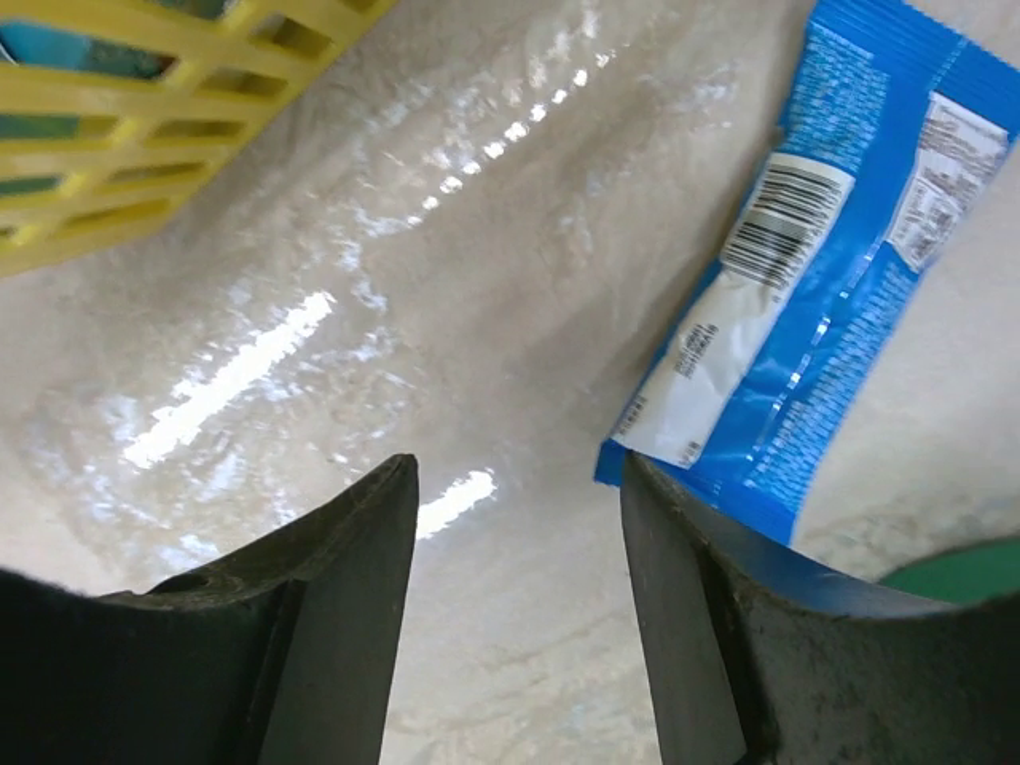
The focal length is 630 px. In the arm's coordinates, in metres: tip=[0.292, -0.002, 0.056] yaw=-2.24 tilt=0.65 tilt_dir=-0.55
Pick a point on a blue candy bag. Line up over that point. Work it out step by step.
Blue candy bag: at (831, 271)
Spot straight below the gripper: (532, 416)
Error right in the picture ~ 0.075 m
Error up in the picture ~ 0.045 m
Picture right, in the arm's axes = (cos(yaw), sin(yaw)) = (cos(-2.24), sin(-2.24)) = (-0.620, -0.784)
Picture up, in the arm's axes = (-sin(yaw), cos(yaw)) = (0.784, -0.620)
Move = error right * picture right + error up * picture up = 0.075 * (-0.620, -0.784) + 0.045 * (0.784, -0.620) = (-0.011, -0.087) m
New position = tip + move = (0.292, -0.002) + (-0.011, -0.087) = (0.281, -0.089) m
Distance to move = sqrt((-0.011)**2 + (-0.087)**2) = 0.088 m
Already lined up (within 0.02 m)? 0.088 >= 0.02, so no
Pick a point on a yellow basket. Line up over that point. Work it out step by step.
Yellow basket: at (144, 66)
Spot straight below the gripper: (532, 416)
Error right in the picture ~ -0.057 m
Error up in the picture ~ 0.081 m
Picture right, in the arm's axes = (cos(yaw), sin(yaw)) = (cos(-2.24), sin(-2.24)) = (-0.620, -0.784)
Picture up, in the arm's axes = (-sin(yaw), cos(yaw)) = (0.784, -0.620)
Move = error right * picture right + error up * picture up = -0.057 * (-0.620, -0.784) + 0.081 * (0.784, -0.620) = (0.099, -0.006) m
New position = tip + move = (0.292, -0.002) + (0.099, -0.006) = (0.391, -0.008) m
Distance to move = sqrt(0.099**2 + (-0.006)**2) = 0.099 m
Already lined up (within 0.02 m)? 0.099 >= 0.02, so no
